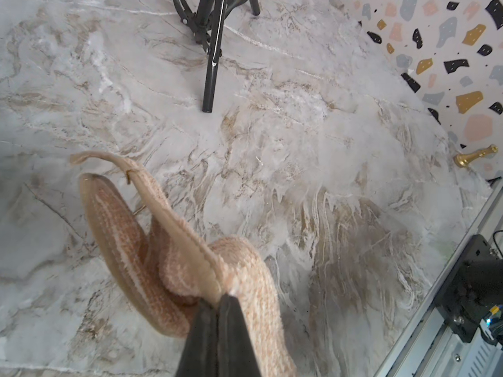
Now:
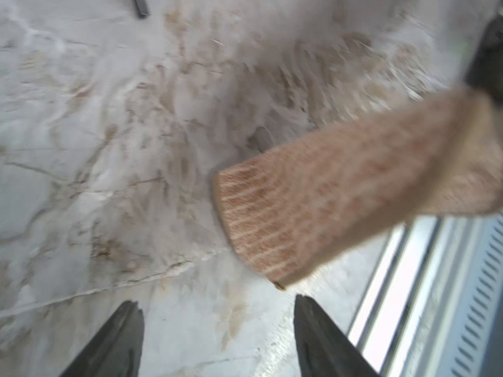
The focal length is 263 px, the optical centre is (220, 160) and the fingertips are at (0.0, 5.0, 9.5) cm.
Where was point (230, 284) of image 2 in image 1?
out of view
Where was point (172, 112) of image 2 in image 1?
[200, 210]
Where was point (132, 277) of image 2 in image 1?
[108, 367]
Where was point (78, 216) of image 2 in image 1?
[82, 281]
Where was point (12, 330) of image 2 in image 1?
out of view
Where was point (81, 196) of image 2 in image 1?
[91, 261]
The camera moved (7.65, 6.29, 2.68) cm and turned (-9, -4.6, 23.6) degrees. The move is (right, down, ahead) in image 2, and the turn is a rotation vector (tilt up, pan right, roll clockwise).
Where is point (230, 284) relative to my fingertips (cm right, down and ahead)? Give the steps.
Same point in image 1: out of view, so can't triangulate
Depth ≈ 26.7 cm
Right of the camera ≈ 1.0 cm
Down from the camera ≈ 11.8 cm
From the fingertips = (right, down, depth) − fingertips = (1.0, 11.8, 26.7) − (0.0, 5.0, 9.5) = (1.0, 6.8, 17.2) cm
Between the fingers? no
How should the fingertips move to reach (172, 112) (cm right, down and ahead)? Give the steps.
Same point in image 1: (200, 210)
Lens distortion: small
Corrected for the turn = (200, 210) rotated by (9, 4.6, -23.6) degrees = (234, 169)
Parallax in x = 234 − 172 = 62 px
Pixels from centre = 234 − 220 = 14 px
Depth = (focal length × move right − pixels from centre × move ahead) / parallax = (263 × 7.65 − 14 × 2.68) / 62 = (2011.95 − 37.52) / 62 = 1974.43 / 62 = 31.8 cm
Right of the camera ≈ -5.8 cm
Down from the camera ≈ -5.4 cm
From the fingertips = (right, down, depth) − fingertips = (-5.8, -5.4, 31.8) − (0.0, 5.0, 9.5) = (-5.8, -10.4, 22.3) cm
Between the fingers? no
